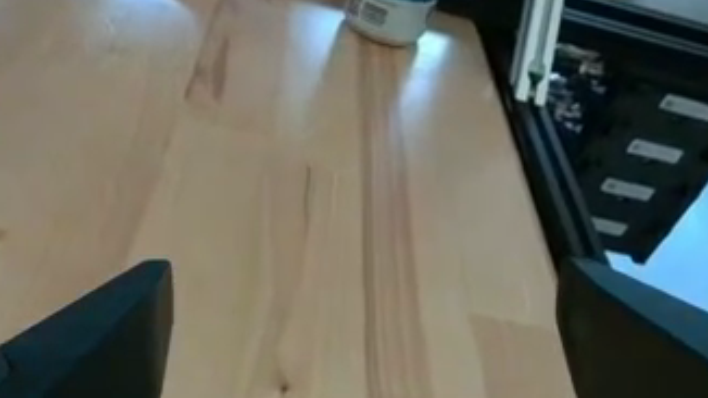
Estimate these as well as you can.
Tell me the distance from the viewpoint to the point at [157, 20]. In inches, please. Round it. Looks like 16 in.
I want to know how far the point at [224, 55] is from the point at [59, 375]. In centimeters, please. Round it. It's about 35 cm.
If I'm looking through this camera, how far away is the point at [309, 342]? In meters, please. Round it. It's 0.26 m away.
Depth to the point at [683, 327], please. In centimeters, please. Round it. 8 cm, roughly.
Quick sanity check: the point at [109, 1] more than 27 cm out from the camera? Yes
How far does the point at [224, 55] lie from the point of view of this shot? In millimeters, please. Close to 396 mm.
